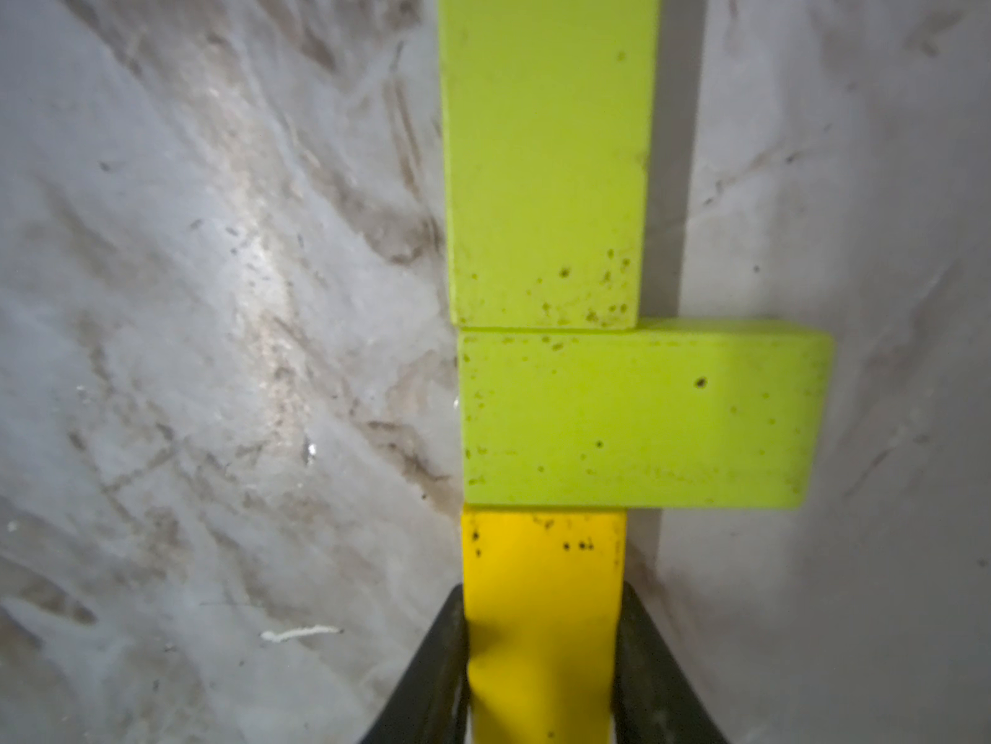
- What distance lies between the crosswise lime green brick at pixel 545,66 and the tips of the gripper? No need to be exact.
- 0.10 m
